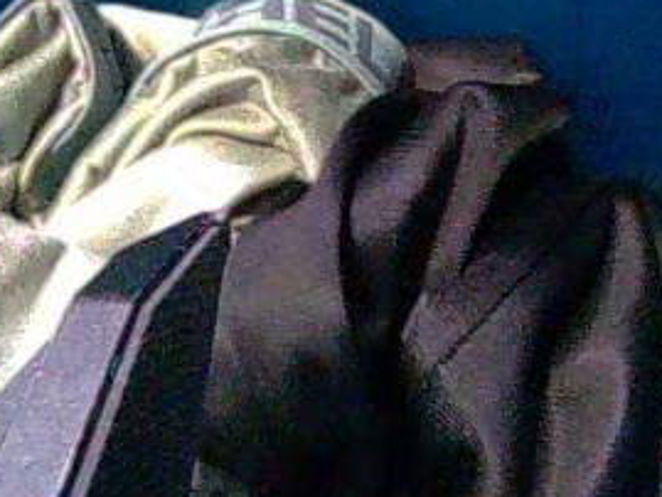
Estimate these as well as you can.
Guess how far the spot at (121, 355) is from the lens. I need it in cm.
9 cm.

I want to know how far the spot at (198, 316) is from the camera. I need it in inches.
4 in.

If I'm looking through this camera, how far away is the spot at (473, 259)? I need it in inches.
8 in.

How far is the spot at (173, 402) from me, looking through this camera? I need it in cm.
10 cm.

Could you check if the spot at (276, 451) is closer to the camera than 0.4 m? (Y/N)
Y.

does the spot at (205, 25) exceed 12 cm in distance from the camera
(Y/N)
Y.

